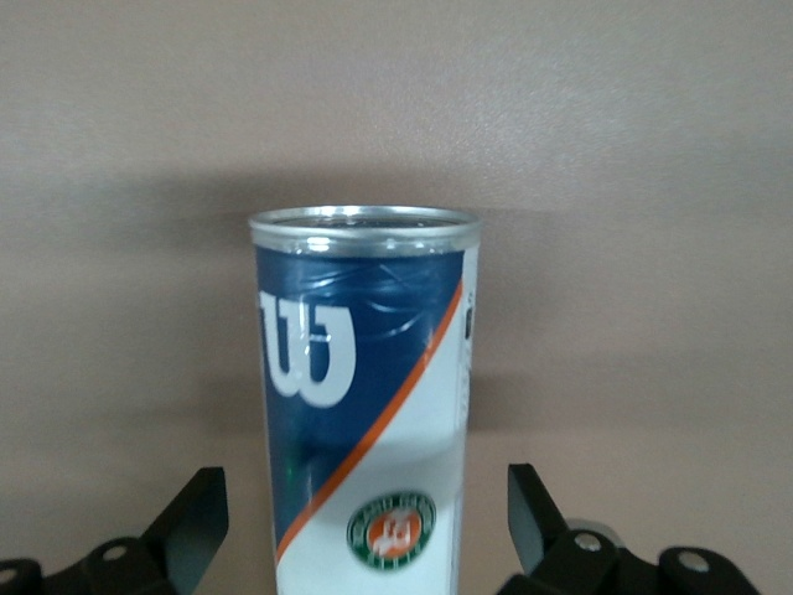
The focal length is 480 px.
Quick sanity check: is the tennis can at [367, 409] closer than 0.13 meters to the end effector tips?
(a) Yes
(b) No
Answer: (a)
